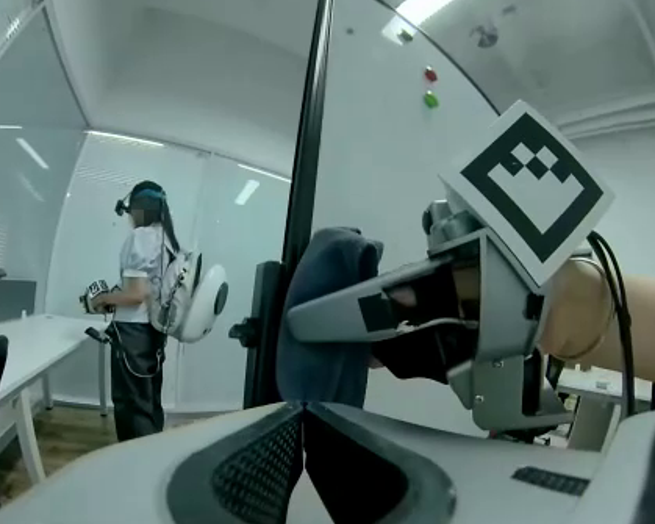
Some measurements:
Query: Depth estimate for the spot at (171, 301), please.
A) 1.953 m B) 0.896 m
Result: B)
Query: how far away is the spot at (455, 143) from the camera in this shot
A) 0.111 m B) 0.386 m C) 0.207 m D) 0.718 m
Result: B)
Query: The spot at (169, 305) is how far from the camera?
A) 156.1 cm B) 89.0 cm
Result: B)
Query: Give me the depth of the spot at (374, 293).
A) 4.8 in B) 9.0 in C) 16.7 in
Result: A)
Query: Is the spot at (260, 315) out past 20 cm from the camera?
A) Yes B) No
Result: B)
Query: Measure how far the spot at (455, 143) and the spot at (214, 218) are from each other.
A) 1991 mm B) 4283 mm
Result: A)
